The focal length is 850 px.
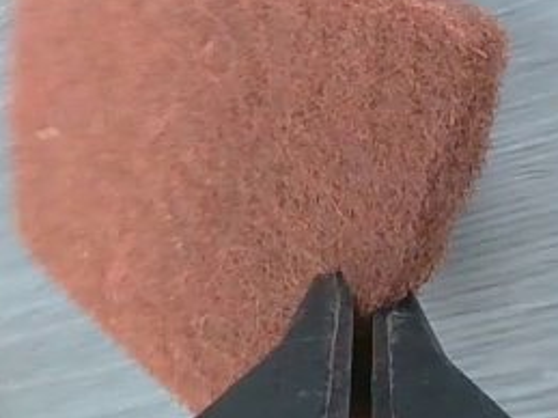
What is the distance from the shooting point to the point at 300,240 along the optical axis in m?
0.140

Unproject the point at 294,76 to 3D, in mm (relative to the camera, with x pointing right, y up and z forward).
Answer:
(3, 22, 140)

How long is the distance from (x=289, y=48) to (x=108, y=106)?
60 millimetres

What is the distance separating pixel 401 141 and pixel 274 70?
0.031 m

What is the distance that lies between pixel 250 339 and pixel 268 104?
4.1 cm

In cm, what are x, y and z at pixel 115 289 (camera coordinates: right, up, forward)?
(-3.5, -1.7, 18.7)

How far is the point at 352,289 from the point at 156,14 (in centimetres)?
7.5

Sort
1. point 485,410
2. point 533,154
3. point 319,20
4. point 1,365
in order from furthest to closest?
point 1,365 → point 533,154 → point 319,20 → point 485,410

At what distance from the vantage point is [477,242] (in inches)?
8.87

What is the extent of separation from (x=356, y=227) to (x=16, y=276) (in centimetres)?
18.7

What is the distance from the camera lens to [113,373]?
0.901 feet

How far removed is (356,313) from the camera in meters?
0.131

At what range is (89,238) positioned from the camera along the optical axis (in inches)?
7.66

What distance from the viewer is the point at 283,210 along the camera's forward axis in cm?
14.3

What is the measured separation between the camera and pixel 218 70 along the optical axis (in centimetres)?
15.7

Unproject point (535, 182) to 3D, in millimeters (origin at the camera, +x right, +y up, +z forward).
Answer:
(68, 7, 218)

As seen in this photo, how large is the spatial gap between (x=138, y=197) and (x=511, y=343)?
109 mm

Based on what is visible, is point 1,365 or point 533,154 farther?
point 1,365

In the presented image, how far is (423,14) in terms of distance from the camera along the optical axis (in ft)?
0.396

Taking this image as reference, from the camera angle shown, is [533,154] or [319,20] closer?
[319,20]

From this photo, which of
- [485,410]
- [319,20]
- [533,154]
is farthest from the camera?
[533,154]

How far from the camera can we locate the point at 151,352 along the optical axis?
0.577ft
